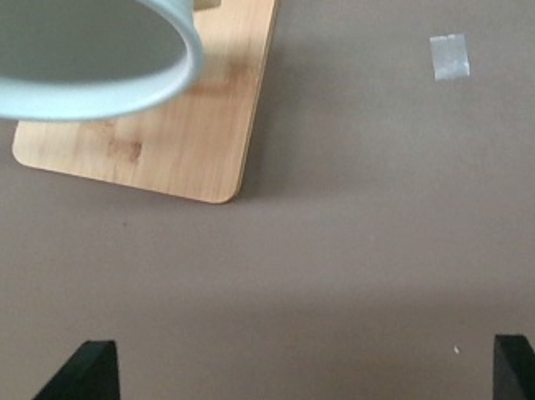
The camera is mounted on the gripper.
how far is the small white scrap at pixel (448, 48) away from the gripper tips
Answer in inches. 12.0 in.
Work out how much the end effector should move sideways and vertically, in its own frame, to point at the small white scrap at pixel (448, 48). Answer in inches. 3.1 in to the right and 3.2 in up.
